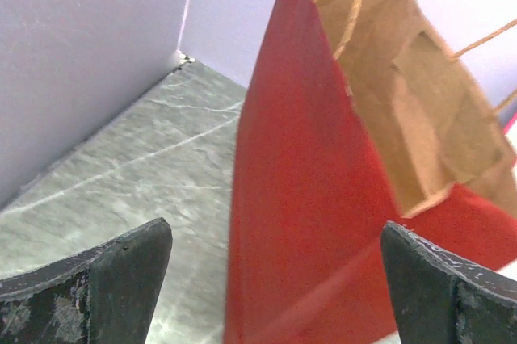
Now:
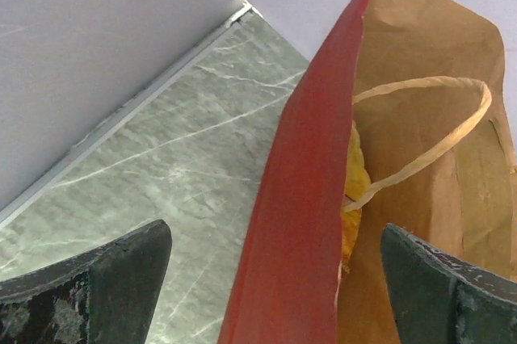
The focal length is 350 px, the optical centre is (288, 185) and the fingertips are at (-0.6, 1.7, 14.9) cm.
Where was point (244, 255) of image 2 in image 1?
[231, 257]
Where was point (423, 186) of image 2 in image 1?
[385, 119]
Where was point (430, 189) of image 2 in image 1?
[392, 113]
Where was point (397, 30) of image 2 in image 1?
[325, 2]
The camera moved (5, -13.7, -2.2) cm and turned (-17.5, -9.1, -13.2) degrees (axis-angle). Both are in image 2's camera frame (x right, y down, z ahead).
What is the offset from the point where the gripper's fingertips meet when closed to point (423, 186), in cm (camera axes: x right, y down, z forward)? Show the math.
Match in image 1: (385, 119)
Lens distortion: small
Without the rotation = (385, 119) rotated by (17.5, 9.1, 13.2) degrees = (491, 26)
Disparity in y = 26 - 186 = -160 px
Pixels from centre = 26 - 185 = -159 px
Depth = (focal length * move down - pixels from centre * move ahead) / disparity = (350 * (-13.7) - (-159) * (-2.2)) / (-160) = (-4795 - 349.8) / (-160) = -5144.8 / (-160) = 32.2 cm
Right of the camera = (x - centre x) * depth / focal length = (423 - 288) * 32.2 / 350 = 12.4 cm
Down from the camera = (y - centre y) * depth / focal length = (186 - 185) * 32.2 / 350 = 0.1 cm
Offset = (right, down, depth) - fingertips = (12.4, 0.1, 32.2) - (-0.6, 1.7, 14.9) = (13.0, -1.6, 17.3) cm
Between the fingers? no
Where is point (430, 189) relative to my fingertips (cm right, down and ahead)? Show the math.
Match in image 1: (392, 113)
Lens distortion: small
Without the rotation = (392, 113) rotated by (17.5, 9.1, 13.2) degrees = (503, 20)
Disparity in y = 20 - 189 = -169 px
Pixels from centre = 20 - 185 = -165 px
Depth = (focal length * move down - pixels from centre * move ahead) / disparity = (350 * (-13.7) - (-165) * (-2.2)) / (-169) = (-4795 - 363) / (-169) = -5158 / (-169) = 30.5 cm
Right of the camera = (x - centre x) * depth / focal length = (430 - 288) * 30.5 / 350 = 12.4 cm
Down from the camera = (y - centre y) * depth / focal length = (189 - 185) * 30.5 / 350 = 0.3 cm
Offset = (right, down, depth) - fingertips = (12.4, 0.3, 30.5) - (-0.6, 1.7, 14.9) = (13.0, -1.4, 15.6) cm
Between the fingers? no
